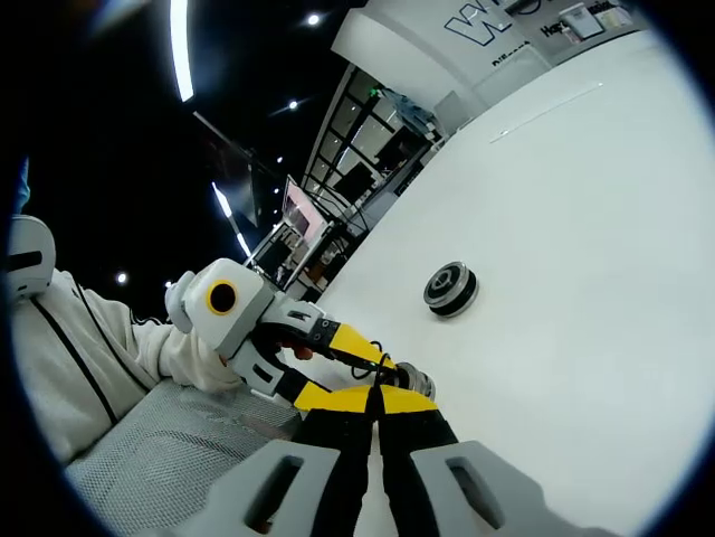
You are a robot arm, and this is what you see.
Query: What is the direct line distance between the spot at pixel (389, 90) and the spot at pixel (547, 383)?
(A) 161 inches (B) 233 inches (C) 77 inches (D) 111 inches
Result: D
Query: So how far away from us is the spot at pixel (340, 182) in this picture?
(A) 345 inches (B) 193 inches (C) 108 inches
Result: C
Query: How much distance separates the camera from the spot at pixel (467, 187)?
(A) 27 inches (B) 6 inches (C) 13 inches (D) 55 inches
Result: C
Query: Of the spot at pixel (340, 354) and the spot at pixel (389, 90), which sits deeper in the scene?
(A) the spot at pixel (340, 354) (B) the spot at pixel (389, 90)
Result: B
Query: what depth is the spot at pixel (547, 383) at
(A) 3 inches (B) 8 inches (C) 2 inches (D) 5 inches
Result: A
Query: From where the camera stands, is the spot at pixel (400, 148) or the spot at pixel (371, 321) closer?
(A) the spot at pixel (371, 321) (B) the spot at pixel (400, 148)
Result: A
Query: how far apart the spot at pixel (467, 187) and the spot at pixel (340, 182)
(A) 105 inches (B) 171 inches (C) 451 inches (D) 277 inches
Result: A
